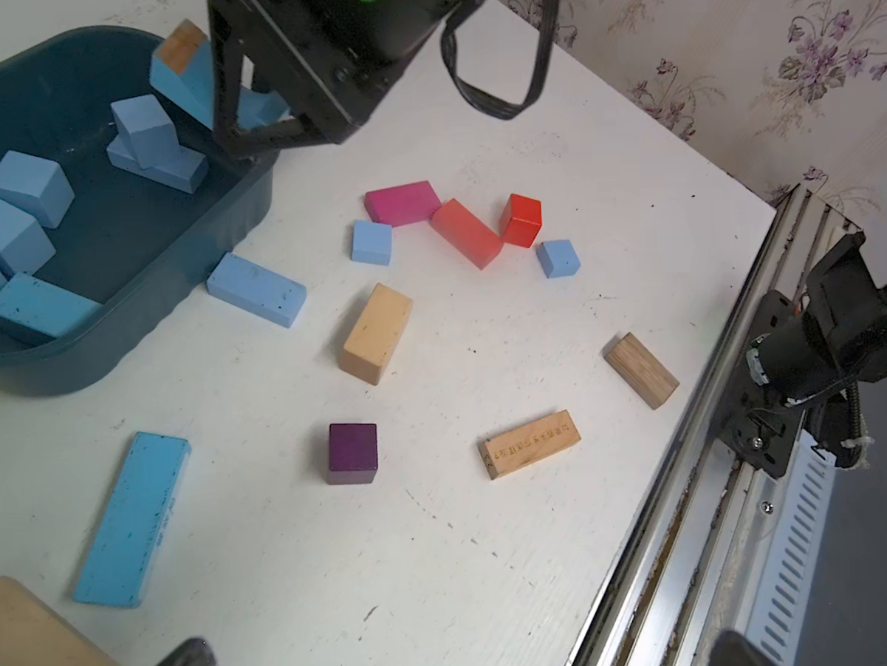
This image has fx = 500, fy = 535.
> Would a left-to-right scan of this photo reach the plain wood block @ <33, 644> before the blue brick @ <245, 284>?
yes
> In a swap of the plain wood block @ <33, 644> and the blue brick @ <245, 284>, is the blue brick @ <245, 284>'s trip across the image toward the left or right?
left
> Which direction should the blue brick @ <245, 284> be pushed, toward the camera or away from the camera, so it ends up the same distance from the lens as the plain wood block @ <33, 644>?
toward the camera
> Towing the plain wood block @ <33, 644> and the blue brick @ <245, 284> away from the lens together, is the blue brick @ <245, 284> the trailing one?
no
